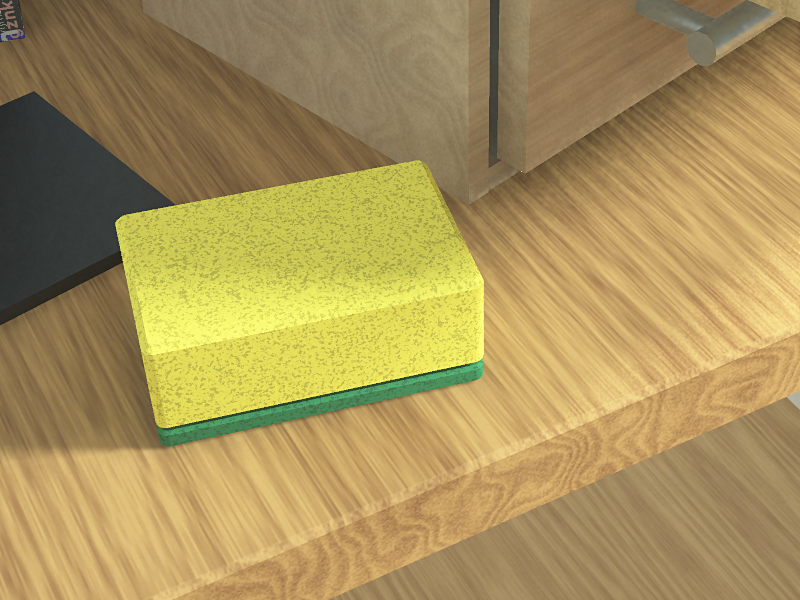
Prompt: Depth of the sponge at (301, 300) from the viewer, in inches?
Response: 14.8in

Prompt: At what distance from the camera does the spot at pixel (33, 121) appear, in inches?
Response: 19.5in

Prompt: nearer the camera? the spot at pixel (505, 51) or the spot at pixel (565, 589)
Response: The spot at pixel (505, 51)

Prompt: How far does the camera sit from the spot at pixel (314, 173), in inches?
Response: 18.8in

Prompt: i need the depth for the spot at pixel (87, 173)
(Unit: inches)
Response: 18.6in

